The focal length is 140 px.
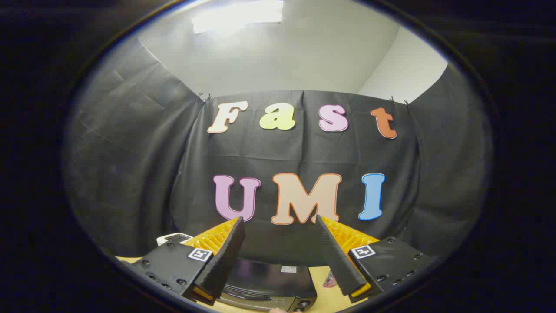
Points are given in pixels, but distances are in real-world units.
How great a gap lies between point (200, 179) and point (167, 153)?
324 mm

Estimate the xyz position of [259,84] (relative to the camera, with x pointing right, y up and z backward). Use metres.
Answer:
(-0.375, 1.484, -2.042)

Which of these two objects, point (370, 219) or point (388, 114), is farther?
point (388, 114)

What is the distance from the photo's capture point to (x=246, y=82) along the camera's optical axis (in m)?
1.968

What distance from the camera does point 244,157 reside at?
2.634 ft

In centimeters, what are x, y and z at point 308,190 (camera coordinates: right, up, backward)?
(13.6, -16.6, -70.1)

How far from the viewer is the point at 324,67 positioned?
1639 mm

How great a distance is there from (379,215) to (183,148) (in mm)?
1387

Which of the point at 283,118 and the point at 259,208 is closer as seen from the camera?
the point at 259,208

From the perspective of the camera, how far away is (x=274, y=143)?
813mm

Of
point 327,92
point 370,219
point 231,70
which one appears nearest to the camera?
point 370,219

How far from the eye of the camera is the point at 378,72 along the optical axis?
1.318m

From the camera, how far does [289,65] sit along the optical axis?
165.7 centimetres

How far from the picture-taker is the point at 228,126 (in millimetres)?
915

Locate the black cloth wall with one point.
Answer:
[130,174]

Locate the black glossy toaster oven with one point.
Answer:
(269, 282)

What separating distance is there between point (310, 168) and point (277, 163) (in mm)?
181

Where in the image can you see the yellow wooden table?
(328,300)

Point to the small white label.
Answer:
[289,269]

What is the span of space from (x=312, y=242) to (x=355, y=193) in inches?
14.82

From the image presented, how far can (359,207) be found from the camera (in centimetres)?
65.0
